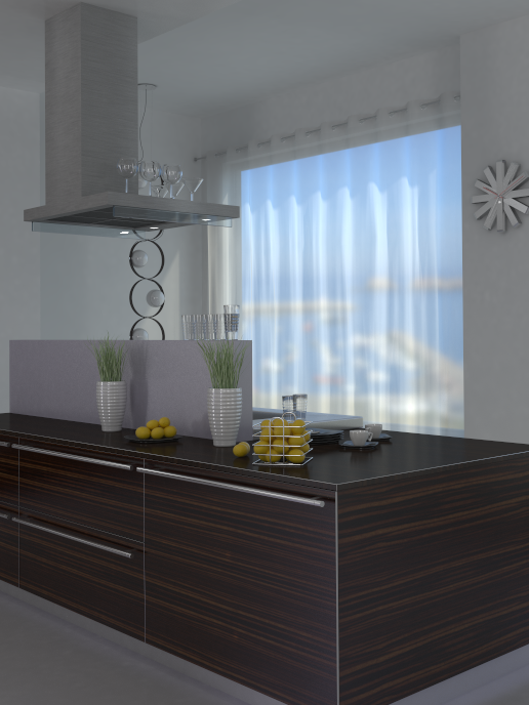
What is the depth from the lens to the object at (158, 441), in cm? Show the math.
Opposite edges: (125, 440), (183, 437)
Physical size parallel to the image plane ≈ 26.0 cm
Apparent size = sqrt((183 - 125)^2 + (440 - 437)^2) = 58 px
Focal length ≈ 910 px
Depth = focal length * physical size / apparent size = 910 * 26.0 / 58 = 407.9 cm
